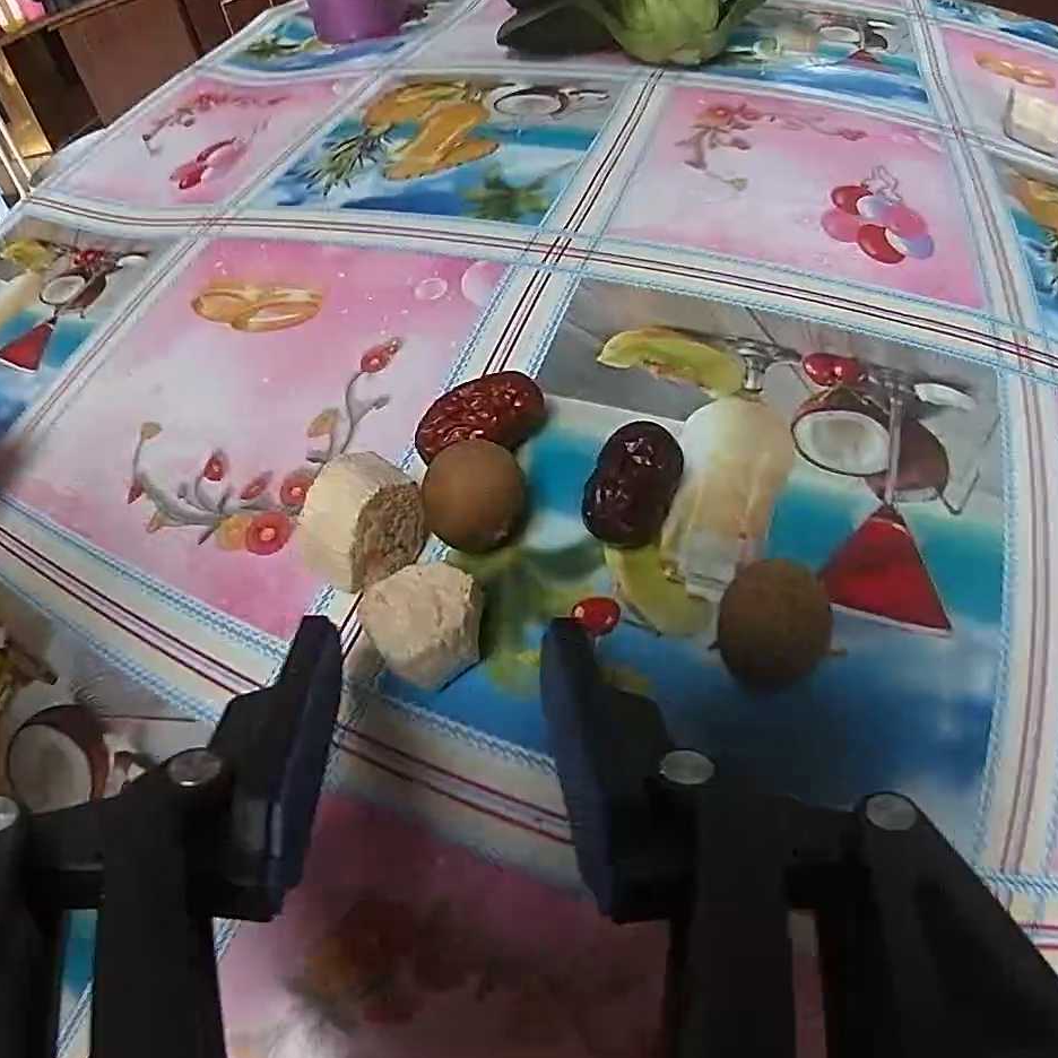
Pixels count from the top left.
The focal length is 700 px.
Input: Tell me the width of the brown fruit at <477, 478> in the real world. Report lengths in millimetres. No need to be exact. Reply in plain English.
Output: I'd estimate 20 millimetres.
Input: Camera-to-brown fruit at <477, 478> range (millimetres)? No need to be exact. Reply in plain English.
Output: That's 136 millimetres.
